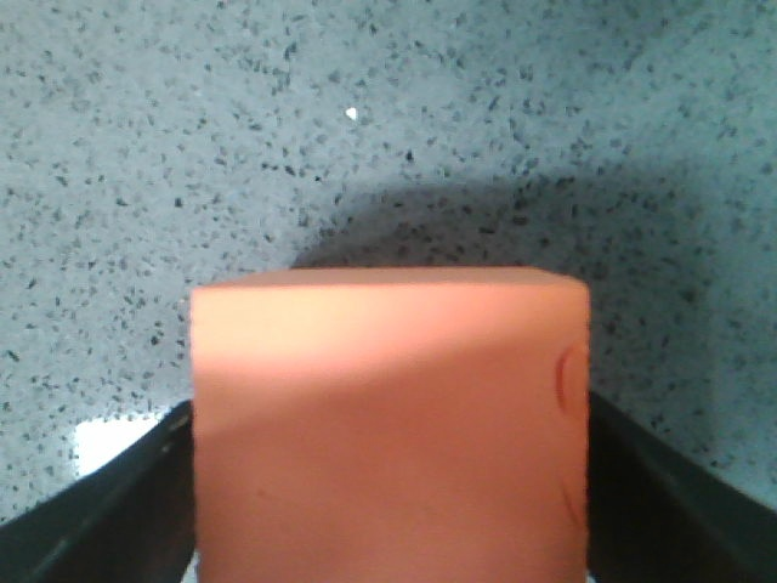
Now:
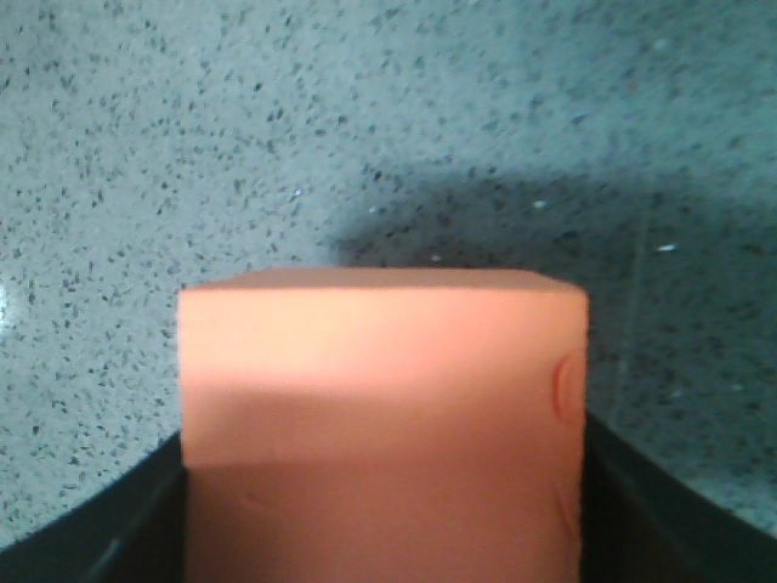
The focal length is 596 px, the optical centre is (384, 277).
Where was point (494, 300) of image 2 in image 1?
moved
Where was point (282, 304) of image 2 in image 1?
moved
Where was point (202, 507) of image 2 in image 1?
on the gripper
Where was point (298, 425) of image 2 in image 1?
moved
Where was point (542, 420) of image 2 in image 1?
moved
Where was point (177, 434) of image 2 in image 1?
on the gripper
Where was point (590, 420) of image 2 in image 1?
on the gripper
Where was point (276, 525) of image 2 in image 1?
on the gripper
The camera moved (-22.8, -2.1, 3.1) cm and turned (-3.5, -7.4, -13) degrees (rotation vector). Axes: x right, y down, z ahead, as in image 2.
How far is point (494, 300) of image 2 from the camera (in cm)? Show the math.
Match in image 1: it moved, so can't triangulate
Depth: about 8.8 cm
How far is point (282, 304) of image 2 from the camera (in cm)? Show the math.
Match in image 1: it moved, so can't triangulate
Depth: about 8.9 cm
